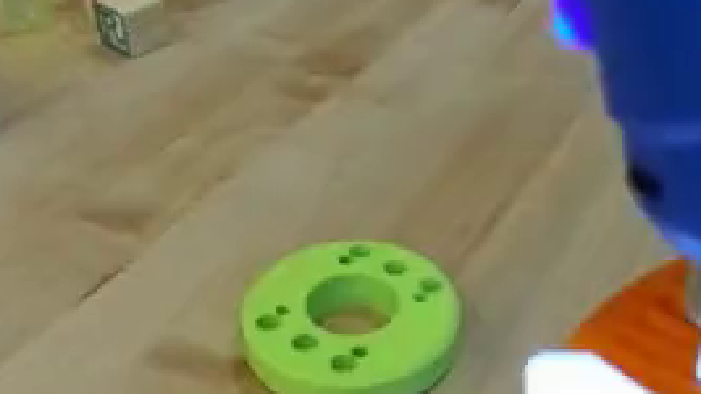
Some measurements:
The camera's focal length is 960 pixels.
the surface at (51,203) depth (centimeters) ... 49.0
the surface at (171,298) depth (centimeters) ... 43.0
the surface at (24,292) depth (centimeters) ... 43.5
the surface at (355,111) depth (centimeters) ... 55.7
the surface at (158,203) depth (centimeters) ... 48.8
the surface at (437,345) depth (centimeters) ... 37.5
